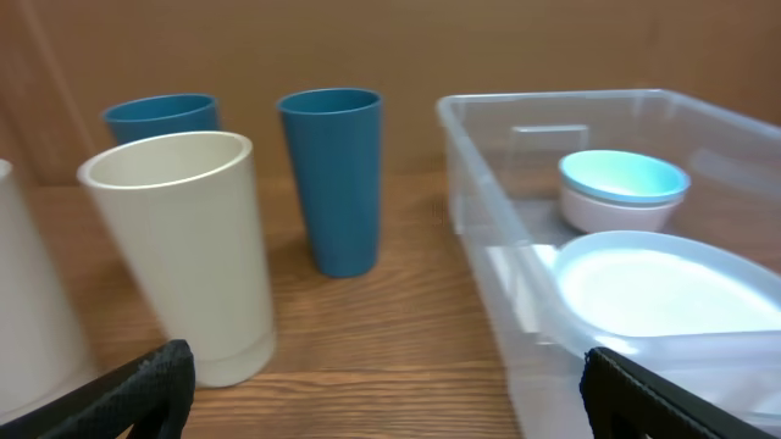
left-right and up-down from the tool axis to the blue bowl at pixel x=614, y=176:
Right by 10 inches; down by 3 inches.
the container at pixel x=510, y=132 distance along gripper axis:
16 inches.
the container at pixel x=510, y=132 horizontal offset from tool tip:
Right by 6 inches.
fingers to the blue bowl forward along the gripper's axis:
14 inches.
